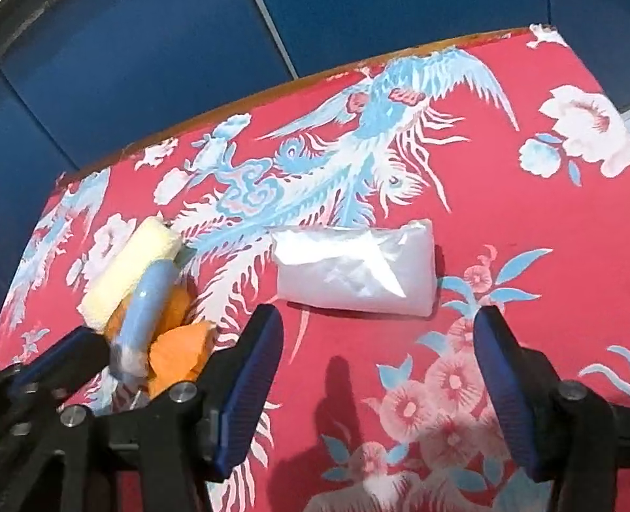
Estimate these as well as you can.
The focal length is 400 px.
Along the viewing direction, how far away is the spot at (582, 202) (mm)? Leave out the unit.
153
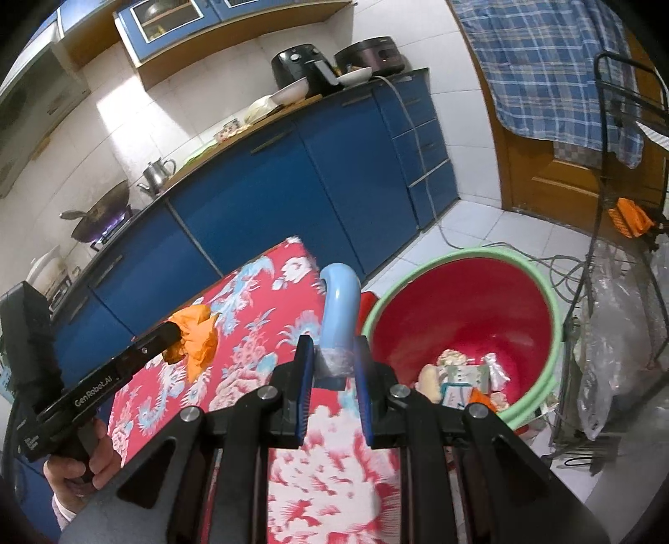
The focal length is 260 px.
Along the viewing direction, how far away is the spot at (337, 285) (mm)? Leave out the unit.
129
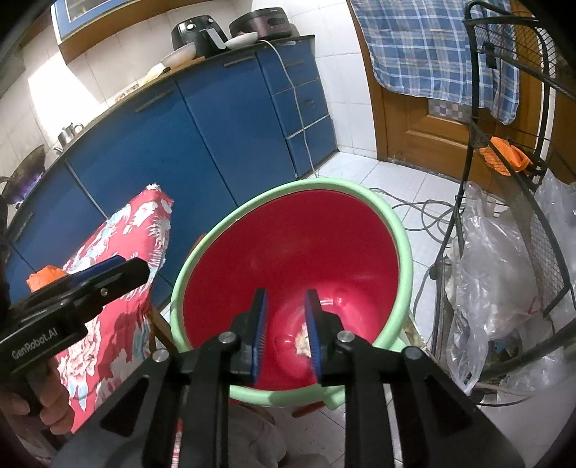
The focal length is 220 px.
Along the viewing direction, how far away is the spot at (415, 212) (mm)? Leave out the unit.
856
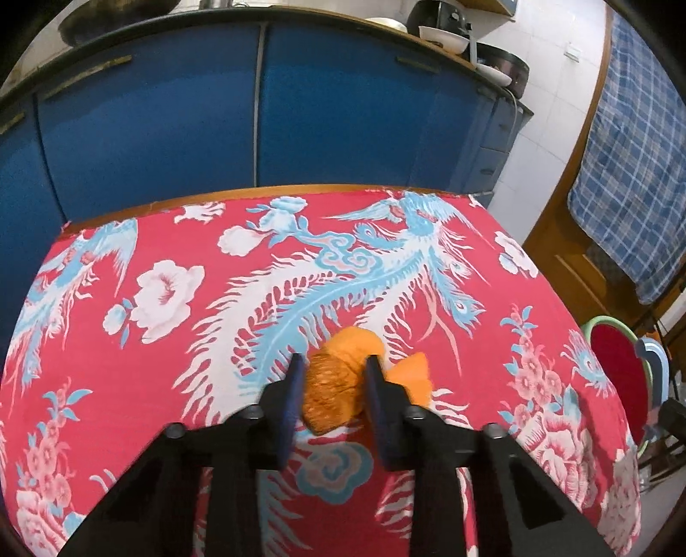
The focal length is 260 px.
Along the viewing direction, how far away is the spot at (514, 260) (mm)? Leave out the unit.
246
